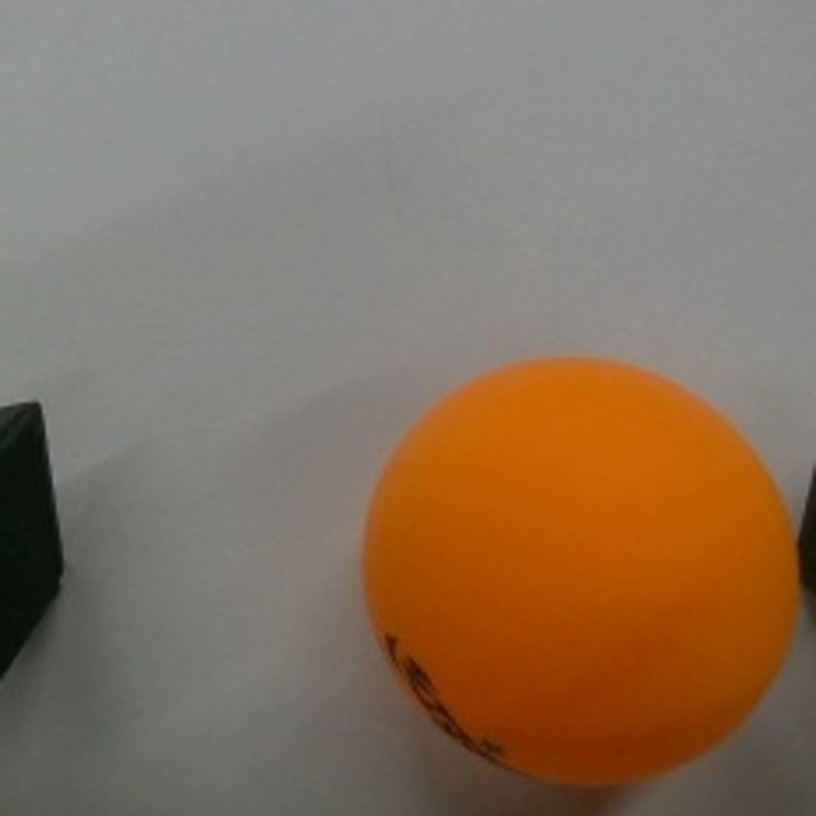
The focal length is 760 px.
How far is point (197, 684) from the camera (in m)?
0.09
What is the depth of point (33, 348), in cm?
11.1
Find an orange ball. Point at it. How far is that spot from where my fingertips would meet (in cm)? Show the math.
Where the fingertips would meet: pixel (414, 433), depth ≈ 11.2 cm
Orange ball: pixel (579, 569), depth ≈ 6.0 cm
Forward = object depth − fingertip depth = 6.0 − 11.2 = -5.2 cm
Right of the fingertips ≈ 0.9 cm
Down from the fingertips ≈ 1.0 cm
Total distance = √(forward² + right² + down²) = √((-5.2)² + 0.9² + 1.0²) = 5.4 cm
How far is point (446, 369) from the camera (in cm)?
10.8
